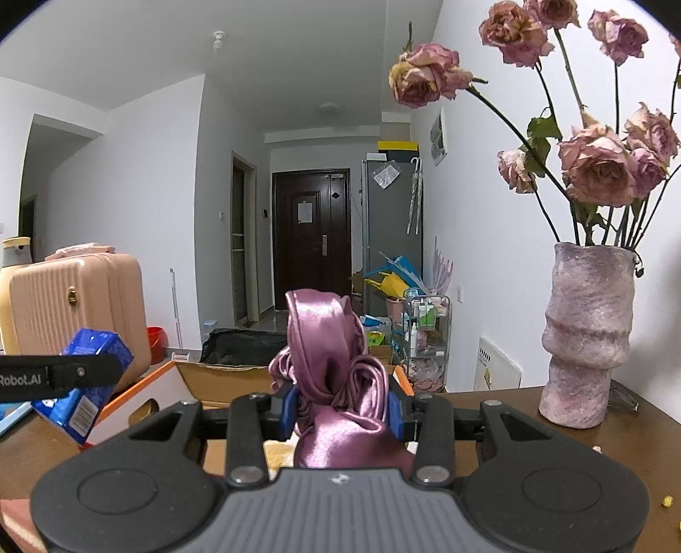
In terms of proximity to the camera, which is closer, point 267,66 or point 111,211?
point 267,66

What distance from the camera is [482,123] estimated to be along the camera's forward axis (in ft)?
3.69

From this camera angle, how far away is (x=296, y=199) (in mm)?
4538

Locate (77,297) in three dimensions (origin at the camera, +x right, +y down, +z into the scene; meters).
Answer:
(-0.387, -0.015, 0.345)

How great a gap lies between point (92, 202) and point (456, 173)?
11.254ft

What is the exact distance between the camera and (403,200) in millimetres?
2758

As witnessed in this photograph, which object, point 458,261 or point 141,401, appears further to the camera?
point 458,261

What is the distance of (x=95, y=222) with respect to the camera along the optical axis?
2.50 meters

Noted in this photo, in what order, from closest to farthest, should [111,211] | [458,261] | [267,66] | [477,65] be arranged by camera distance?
[477,65] < [458,261] < [267,66] < [111,211]

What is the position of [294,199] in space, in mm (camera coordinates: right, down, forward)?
(-701, -1615, 4540)

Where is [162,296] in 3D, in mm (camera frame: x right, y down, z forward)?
(-1654, -102, 2599)

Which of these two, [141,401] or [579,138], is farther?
[141,401]

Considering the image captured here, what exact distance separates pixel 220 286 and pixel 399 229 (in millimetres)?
1861

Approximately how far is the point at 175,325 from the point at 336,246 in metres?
2.69

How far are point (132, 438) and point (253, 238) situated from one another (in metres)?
4.11

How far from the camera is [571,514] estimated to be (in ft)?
0.12

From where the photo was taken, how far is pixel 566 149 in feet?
0.59

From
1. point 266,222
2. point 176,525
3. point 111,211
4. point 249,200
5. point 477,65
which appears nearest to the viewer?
point 176,525

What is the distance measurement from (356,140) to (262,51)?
7.958ft

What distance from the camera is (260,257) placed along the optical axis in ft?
13.96

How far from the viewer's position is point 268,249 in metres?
4.57

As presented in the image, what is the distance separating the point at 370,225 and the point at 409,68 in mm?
2697

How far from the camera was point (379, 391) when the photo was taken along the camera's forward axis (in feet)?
0.39
